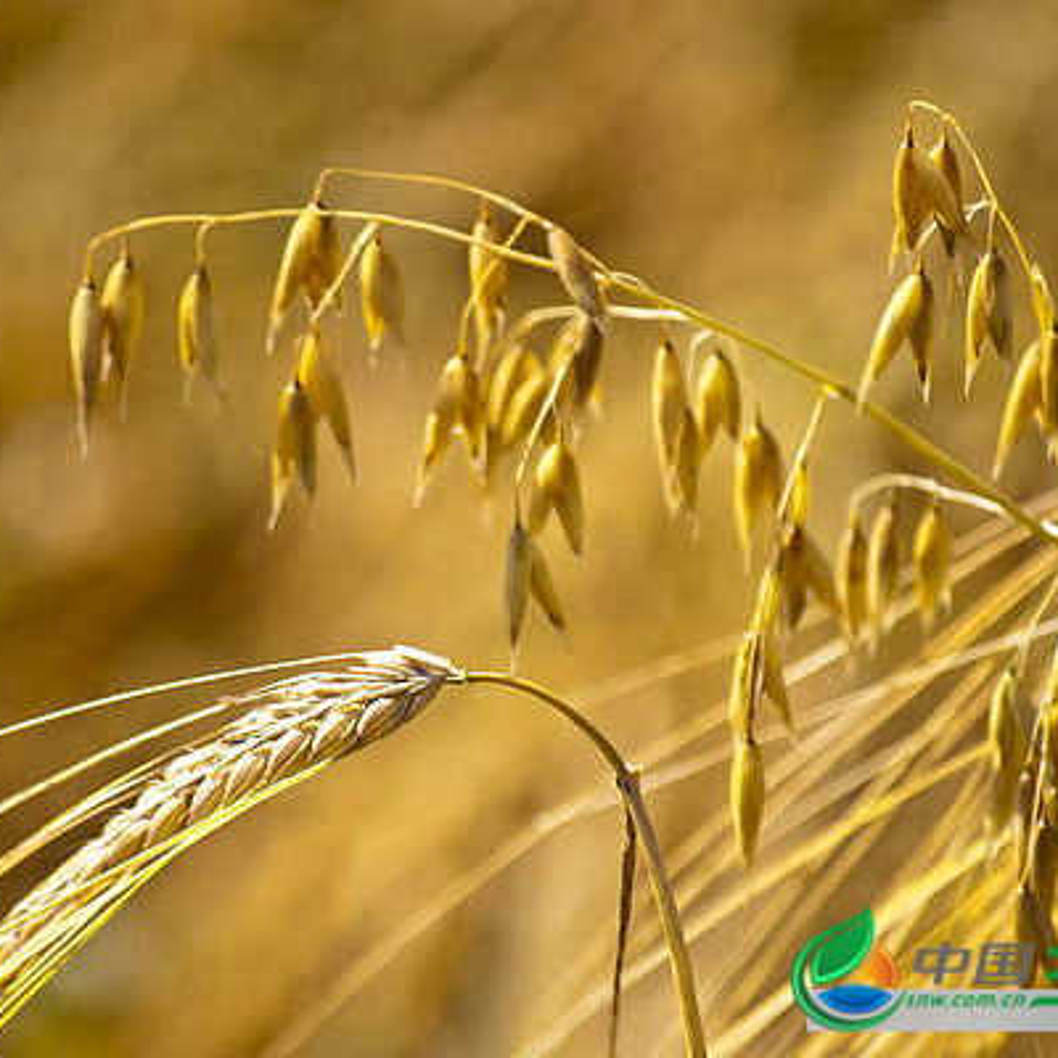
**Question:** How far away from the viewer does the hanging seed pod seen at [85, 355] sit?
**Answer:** Close to 31 cm.

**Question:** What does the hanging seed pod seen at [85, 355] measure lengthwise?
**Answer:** Looks like 2 cm.

